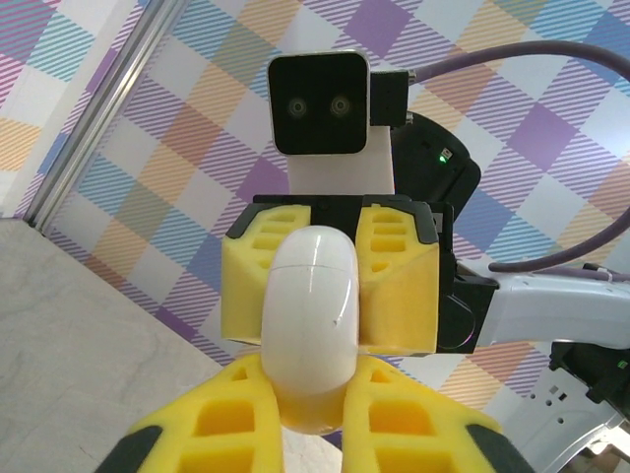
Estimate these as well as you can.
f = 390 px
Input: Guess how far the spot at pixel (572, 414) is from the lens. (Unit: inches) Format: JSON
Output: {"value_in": 14.9}
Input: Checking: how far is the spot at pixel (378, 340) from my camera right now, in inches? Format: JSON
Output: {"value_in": 3.8}
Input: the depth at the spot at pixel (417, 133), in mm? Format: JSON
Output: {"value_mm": 239}
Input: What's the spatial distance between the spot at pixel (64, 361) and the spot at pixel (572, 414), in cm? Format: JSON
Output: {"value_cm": 56.8}
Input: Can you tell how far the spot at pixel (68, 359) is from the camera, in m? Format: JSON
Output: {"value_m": 0.476}
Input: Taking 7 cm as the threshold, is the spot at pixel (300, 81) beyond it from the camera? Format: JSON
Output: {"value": true}
